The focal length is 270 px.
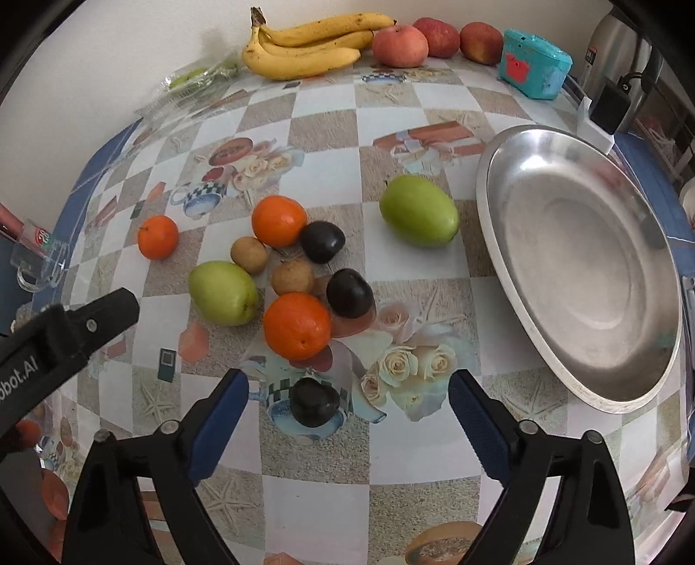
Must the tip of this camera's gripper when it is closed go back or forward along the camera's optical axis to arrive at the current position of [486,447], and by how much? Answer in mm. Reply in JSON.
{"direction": "back", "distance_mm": 59}

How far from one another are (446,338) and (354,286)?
61 mm

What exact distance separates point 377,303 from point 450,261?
54mm

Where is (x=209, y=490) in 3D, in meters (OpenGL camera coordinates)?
(-0.095, -0.133, -0.131)

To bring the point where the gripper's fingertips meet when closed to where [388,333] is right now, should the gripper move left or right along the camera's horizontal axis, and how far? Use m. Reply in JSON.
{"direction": "right", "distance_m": 0.023}

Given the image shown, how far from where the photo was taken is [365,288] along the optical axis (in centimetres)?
13.9

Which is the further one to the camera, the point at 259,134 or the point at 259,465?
the point at 259,134

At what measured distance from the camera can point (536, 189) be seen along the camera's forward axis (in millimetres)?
163

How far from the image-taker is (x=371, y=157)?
19.2 centimetres

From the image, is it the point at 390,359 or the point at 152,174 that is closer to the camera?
the point at 390,359

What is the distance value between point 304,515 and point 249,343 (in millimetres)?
115

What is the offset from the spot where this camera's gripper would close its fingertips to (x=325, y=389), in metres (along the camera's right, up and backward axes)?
(-0.012, -0.010, -0.003)

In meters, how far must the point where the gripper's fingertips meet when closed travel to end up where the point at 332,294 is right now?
0.042

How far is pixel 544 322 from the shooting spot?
0.134 metres

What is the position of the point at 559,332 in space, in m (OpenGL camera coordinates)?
(0.138, -0.022, -0.131)

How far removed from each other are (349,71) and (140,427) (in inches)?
17.38

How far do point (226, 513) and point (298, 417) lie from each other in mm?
102

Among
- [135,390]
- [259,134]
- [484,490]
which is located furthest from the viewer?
[259,134]

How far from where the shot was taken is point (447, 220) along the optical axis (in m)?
0.134

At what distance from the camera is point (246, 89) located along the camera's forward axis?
0.276 metres

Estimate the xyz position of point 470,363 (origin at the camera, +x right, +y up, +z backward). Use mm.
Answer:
(71, -37, -138)

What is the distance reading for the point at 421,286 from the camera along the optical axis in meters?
0.156

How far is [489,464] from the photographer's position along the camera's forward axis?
66 mm

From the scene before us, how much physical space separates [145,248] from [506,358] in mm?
274

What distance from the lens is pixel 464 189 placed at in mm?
172

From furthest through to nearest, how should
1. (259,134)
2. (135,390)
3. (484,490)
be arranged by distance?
(259,134)
(135,390)
(484,490)

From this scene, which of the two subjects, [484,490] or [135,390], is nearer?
[484,490]
